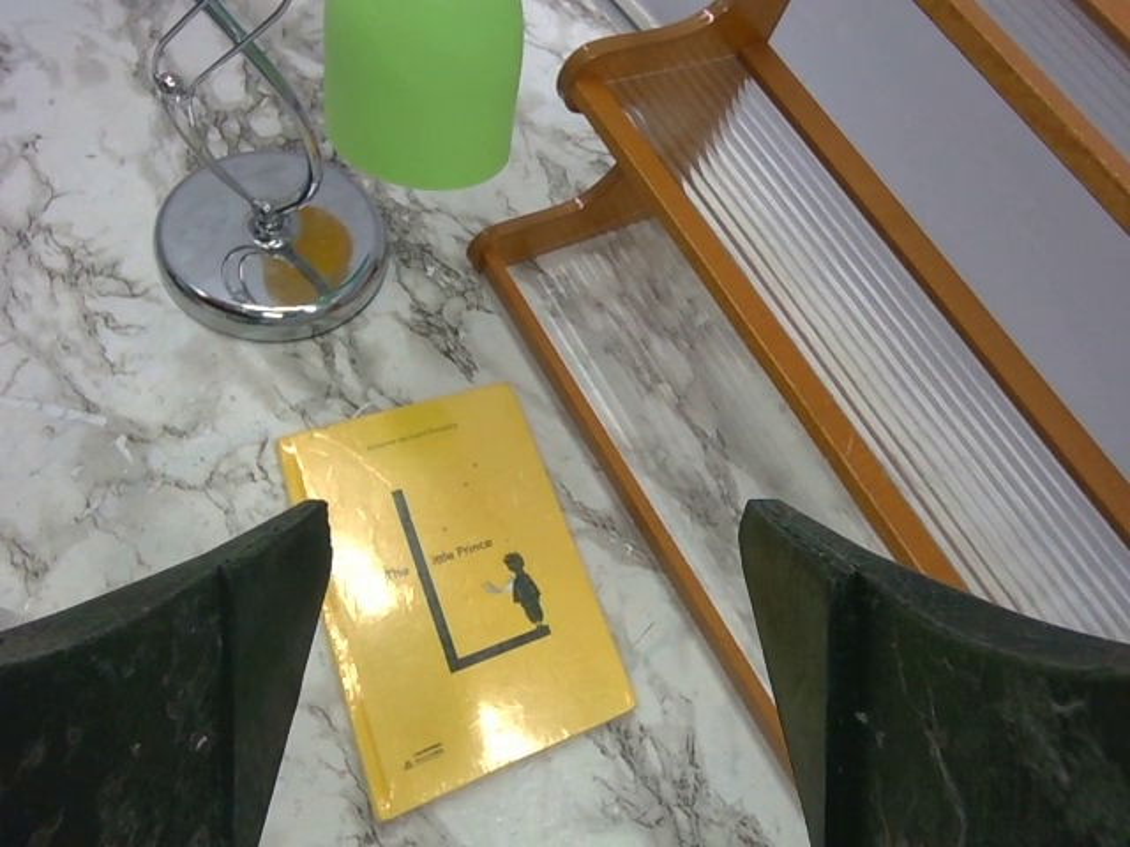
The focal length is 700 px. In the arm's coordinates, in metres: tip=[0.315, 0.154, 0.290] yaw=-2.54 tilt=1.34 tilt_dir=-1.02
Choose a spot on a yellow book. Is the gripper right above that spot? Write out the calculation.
Yellow book: pixel (472, 643)
Spot straight below the gripper: (439, 667)
Error right in the picture ≈ 0.016 m
Error up in the picture ≈ 0.013 m
Picture right, in the arm's axes = (cos(yaw), sin(yaw)) = (cos(-2.54), sin(-2.54)) = (-0.824, -0.566)
Picture up, in the arm's axes = (-sin(yaw), cos(yaw)) = (0.566, -0.824)
Move = error right × picture right + error up × picture up = 0.016 × (-0.824, -0.566) + 0.013 × (0.566, -0.824) = (-0.006, -0.020) m
New position = tip + move = (0.315, 0.154) + (-0.006, -0.020) = (0.309, 0.134) m
Length of the move = √((-0.006)² + (-0.020)²) = 0.021 m
Lined up (within 0.02 m)? 0.021 ≥ 0.02, so no
